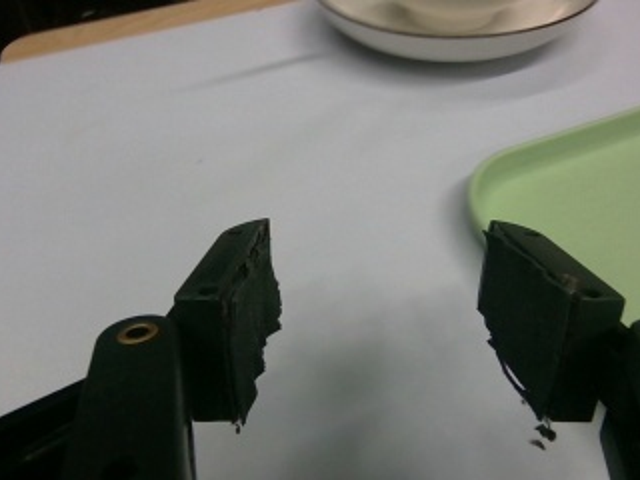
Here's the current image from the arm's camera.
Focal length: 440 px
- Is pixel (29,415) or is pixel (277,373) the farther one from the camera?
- Pixel (277,373)
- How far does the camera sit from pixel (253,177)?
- 21.5 centimetres
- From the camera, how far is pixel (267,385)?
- 14.7 centimetres
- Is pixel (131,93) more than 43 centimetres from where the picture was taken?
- No
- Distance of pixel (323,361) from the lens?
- 15.1 centimetres
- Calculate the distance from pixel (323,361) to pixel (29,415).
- 9.8 centimetres
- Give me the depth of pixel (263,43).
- 30.2 centimetres
